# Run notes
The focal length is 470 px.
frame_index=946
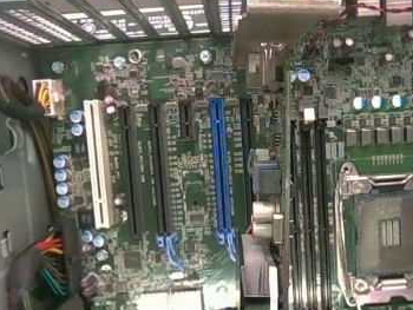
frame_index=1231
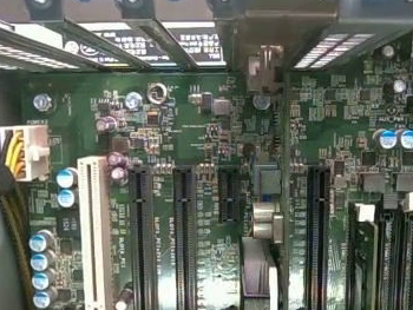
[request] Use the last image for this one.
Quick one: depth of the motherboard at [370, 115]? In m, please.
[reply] 0.208 metres
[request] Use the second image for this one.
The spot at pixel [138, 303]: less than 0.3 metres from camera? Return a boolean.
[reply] true
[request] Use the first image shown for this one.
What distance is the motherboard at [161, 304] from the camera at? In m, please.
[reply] 0.325 metres
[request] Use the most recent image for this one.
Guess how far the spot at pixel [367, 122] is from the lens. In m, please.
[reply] 0.209 metres
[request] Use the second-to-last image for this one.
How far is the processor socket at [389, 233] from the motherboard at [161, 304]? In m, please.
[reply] 0.169 metres
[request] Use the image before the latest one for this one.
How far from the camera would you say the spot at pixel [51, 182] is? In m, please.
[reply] 0.326 metres
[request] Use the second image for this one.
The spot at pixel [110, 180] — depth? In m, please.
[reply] 0.217 metres
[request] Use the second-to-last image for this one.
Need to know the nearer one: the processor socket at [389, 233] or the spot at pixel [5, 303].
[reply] the spot at pixel [5, 303]
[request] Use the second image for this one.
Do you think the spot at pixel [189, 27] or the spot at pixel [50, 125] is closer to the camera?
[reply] the spot at pixel [189, 27]
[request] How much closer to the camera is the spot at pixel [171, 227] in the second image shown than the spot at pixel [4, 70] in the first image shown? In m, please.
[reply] 0.070 metres
